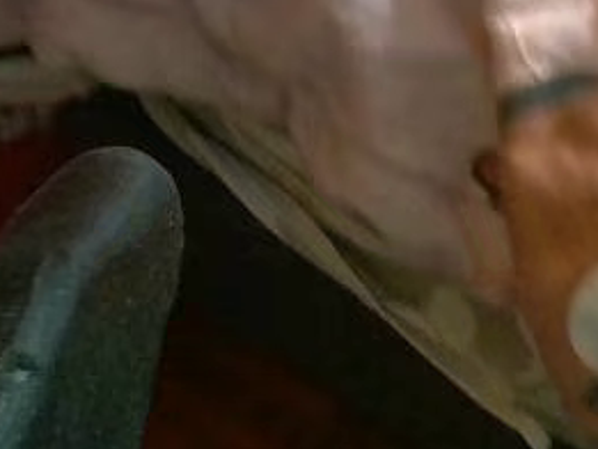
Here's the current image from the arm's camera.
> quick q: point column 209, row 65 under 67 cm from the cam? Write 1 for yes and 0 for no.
1
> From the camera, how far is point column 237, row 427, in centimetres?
About 75.2 cm.
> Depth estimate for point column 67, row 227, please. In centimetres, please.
8.2 cm.
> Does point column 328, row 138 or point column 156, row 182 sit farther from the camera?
That's point column 328, row 138.
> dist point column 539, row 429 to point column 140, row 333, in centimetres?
40.6 cm
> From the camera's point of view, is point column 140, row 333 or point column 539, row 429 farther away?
The more distant is point column 539, row 429.
